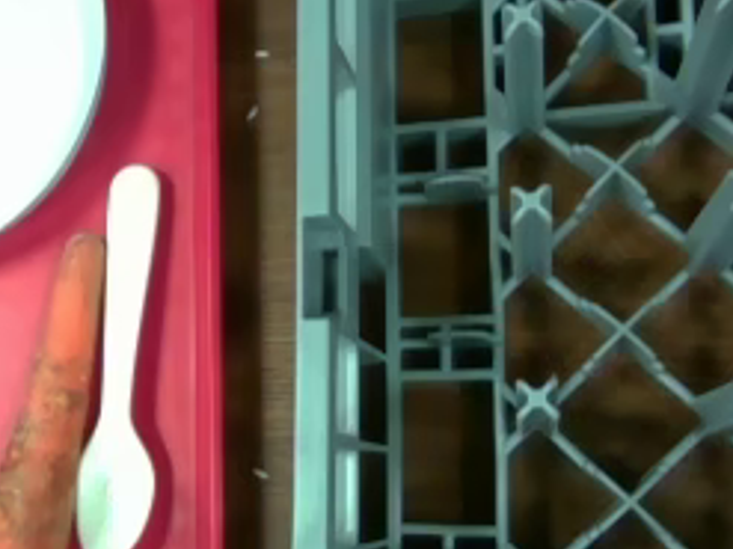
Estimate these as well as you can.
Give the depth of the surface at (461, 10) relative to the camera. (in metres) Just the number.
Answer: 0.380
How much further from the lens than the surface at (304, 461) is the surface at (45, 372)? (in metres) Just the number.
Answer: 0.099
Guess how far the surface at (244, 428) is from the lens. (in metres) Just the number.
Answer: 0.367
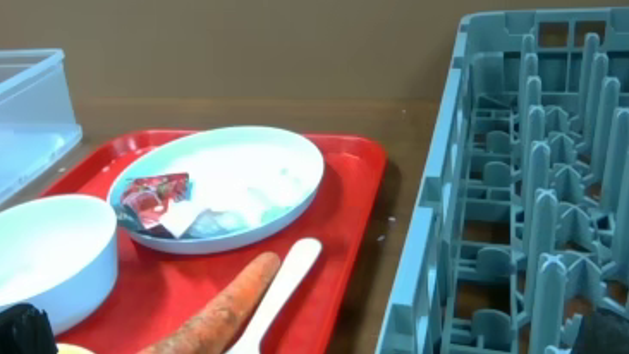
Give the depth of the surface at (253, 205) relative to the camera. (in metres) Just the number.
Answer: 0.463
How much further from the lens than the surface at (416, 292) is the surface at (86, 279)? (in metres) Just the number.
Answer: 0.125
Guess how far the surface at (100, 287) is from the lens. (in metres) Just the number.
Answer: 0.368
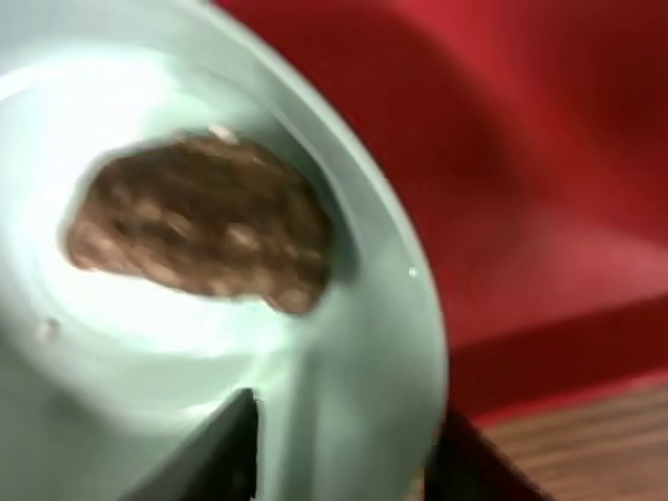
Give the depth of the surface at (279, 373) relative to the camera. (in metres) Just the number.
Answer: 0.107
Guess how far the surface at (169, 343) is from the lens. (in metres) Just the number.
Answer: 0.113
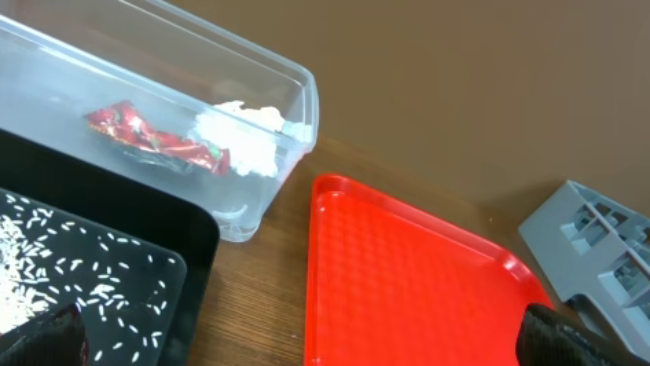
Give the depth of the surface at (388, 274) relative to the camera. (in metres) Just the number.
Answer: 0.432
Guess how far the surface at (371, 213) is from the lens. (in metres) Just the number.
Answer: 0.511
